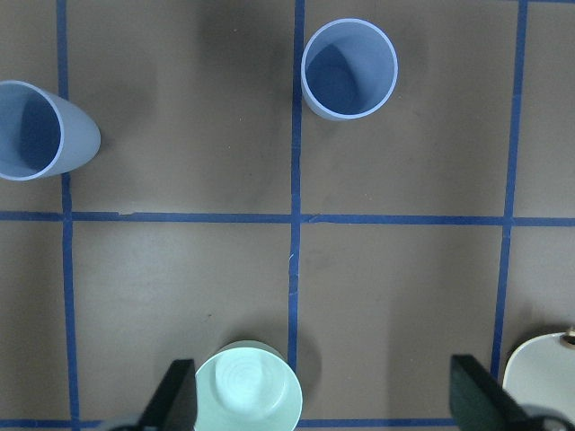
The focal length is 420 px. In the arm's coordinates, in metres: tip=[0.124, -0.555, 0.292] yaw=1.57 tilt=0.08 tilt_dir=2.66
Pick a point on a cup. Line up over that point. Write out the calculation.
Cup: at (48, 138)
Going straight down, the gripper lands at: (291, 257)
Gap right in the image ≈ -0.244 m
Gap up in the image ≈ 0.130 m
Image right, in the arm's axes = (cos(yaw), sin(yaw)) = (cos(1.57), sin(1.57)) = (0.001, 1.000)
Image up, in the arm's axes = (-sin(yaw), cos(yaw)) = (-1.000, 0.001)
Move = gap right × image right + gap up × image up = -0.244 × (0.001, 1.000) + 0.130 × (-1.000, 0.001) = (-0.130, -0.244) m
Target = tip + move = (0.124, -0.555) + (-0.130, -0.244) = (-0.006, -0.799) m
Distance to move = √((-0.130)² + (-0.244)²) = 0.276 m
Lined up before moving (within 0.02 m)? 0.276 ≥ 0.02, so no
